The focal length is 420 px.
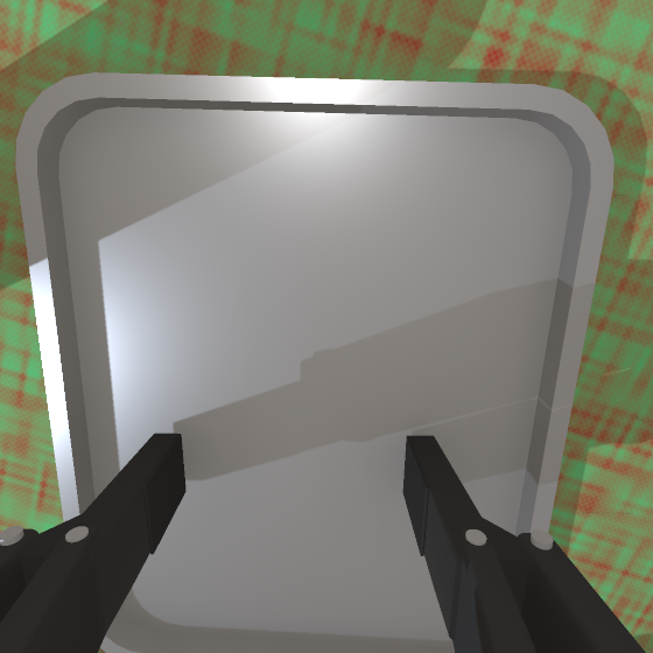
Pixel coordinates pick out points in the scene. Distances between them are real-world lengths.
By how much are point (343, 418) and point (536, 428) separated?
6.6 cm

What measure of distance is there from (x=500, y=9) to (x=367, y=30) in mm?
38

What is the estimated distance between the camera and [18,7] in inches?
4.82

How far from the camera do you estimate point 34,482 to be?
0.161 meters

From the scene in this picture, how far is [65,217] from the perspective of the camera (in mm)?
134

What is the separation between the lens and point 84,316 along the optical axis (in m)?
0.141

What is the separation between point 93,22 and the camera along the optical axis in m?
0.123

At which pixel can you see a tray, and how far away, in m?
(308, 330), 0.140 m

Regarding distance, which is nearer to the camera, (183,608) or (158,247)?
(158,247)

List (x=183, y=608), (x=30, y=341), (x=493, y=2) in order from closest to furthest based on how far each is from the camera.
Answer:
(x=493, y=2) → (x=30, y=341) → (x=183, y=608)

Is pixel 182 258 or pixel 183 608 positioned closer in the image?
pixel 182 258

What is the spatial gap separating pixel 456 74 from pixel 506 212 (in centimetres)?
4.3

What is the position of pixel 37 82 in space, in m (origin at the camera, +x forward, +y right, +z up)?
(0.127, -0.088, 0.074)

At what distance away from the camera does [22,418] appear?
0.154 m

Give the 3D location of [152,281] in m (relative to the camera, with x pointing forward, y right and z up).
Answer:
(0.138, -0.057, 0.015)

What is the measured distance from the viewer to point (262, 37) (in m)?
0.122

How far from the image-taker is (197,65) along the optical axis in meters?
0.125

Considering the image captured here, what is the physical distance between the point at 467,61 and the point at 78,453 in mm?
179
